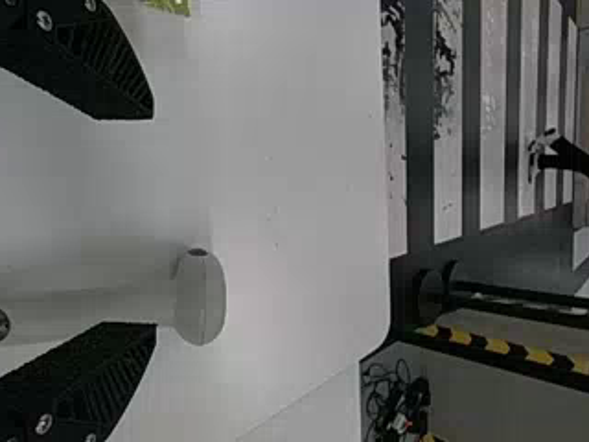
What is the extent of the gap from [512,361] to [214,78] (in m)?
1.301

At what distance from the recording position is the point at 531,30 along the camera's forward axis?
3542 mm

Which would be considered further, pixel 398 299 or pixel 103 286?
pixel 398 299

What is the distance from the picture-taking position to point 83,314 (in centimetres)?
28.4

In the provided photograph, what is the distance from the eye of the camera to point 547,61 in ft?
13.155

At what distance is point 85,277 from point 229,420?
0.202 metres

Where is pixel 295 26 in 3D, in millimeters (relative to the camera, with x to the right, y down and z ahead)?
(1, -206, 421)

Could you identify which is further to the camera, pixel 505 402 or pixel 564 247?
pixel 564 247

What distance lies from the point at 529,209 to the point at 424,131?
2202 mm

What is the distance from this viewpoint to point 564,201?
4.839 metres

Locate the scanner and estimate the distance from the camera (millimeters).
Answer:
(199, 299), 277 millimeters

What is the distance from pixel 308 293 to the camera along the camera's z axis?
1.497ft

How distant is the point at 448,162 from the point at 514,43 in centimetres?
161.9

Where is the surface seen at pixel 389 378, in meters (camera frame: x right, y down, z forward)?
(0.487, 0.808, 2.039)

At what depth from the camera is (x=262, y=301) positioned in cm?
40.6

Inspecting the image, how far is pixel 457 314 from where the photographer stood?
238.5cm

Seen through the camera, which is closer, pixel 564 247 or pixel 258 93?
pixel 258 93

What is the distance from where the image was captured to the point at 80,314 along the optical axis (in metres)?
0.282
